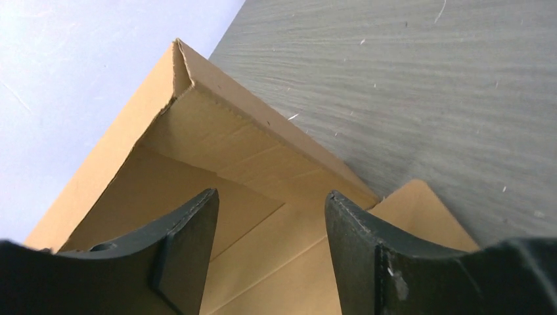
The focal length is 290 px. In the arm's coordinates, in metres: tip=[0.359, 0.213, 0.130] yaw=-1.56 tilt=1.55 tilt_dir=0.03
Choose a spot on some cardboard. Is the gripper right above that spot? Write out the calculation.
Cardboard: at (196, 137)
Going straight down, the gripper lands at: (366, 255)
Offset right in the picture ≈ -0.014 m
Offset up in the picture ≈ 0.020 m
Picture right, in the arm's axes = (cos(yaw), sin(yaw)) = (cos(-1.56), sin(-1.56)) = (0.011, -1.000)
Picture up, in the arm's axes = (-sin(yaw), cos(yaw)) = (1.000, 0.011)
Move = offset right × picture right + offset up × picture up = -0.014 × (0.011, -1.000) + 0.020 × (1.000, 0.011) = (0.020, 0.014) m
Target = tip + move = (0.359, 0.213) + (0.020, 0.014) = (0.379, 0.227) m
Length of the move = √(0.020² + 0.014²) = 0.024 m
Lined up (within 0.02 m)? 0.024 ≥ 0.02, so no
